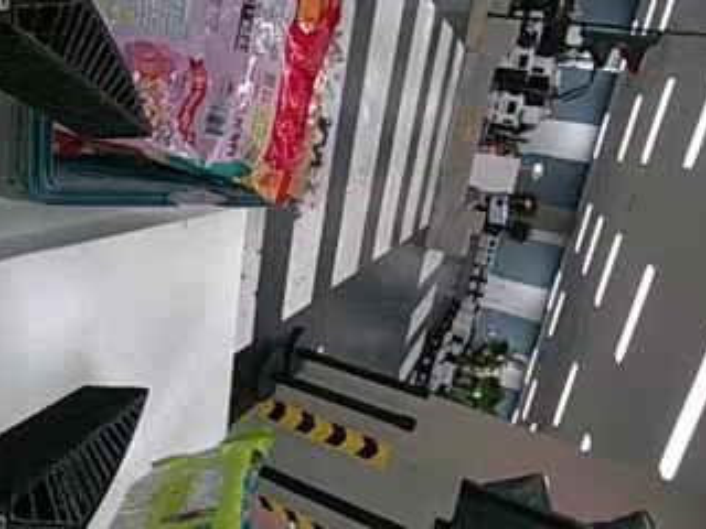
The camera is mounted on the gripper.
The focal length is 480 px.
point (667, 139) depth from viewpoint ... 6.7 m
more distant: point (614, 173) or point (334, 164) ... point (614, 173)
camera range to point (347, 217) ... 3.4 m
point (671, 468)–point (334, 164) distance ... 3.5 m
